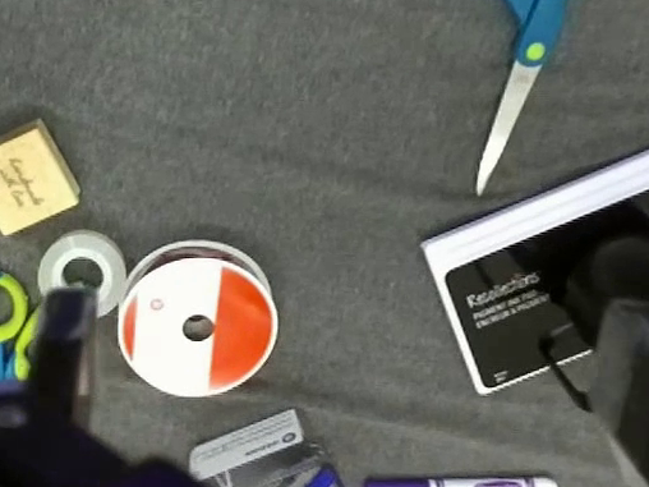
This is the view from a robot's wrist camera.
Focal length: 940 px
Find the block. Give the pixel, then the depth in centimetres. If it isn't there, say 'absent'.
(x=23, y=178), 51.0 cm

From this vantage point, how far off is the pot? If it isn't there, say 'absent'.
absent

